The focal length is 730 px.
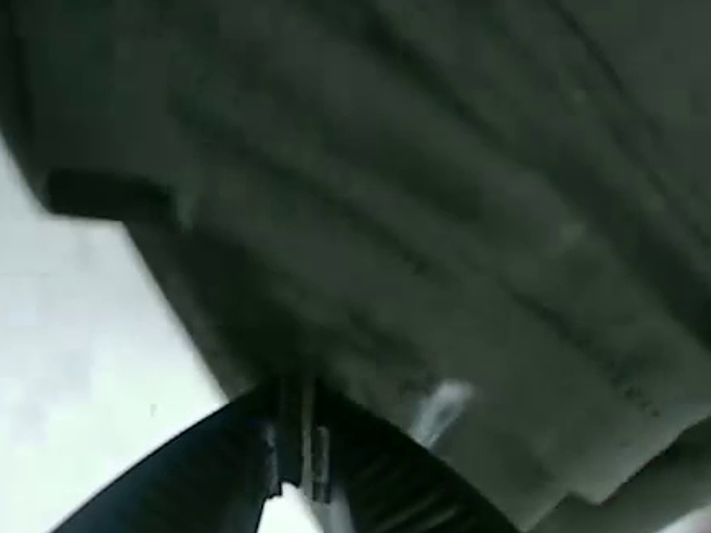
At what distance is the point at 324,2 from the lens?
0.116 metres

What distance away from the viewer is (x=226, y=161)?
0.124 meters

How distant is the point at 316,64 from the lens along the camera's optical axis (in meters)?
0.119

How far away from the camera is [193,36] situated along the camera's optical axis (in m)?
0.118

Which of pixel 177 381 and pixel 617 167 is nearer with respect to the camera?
pixel 617 167

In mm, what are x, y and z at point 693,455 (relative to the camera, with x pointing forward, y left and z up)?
(139, -63, -35)

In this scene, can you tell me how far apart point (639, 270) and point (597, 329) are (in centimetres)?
1.2

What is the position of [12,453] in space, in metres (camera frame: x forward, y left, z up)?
(0.152, 0.072, -0.039)

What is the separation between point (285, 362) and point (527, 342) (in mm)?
43

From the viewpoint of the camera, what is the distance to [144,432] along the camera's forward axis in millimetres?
151

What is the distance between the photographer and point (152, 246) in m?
0.128

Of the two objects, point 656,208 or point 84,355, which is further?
point 84,355

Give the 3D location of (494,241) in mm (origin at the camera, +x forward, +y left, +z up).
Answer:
(125, -23, 4)

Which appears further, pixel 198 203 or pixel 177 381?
pixel 177 381

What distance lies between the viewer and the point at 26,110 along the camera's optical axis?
123 millimetres

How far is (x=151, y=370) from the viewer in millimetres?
146

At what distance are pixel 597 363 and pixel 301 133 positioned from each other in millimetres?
65

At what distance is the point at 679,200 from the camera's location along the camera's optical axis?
125mm

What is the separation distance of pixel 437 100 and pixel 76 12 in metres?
0.059

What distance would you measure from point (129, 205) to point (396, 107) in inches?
1.89

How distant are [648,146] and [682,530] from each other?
92mm
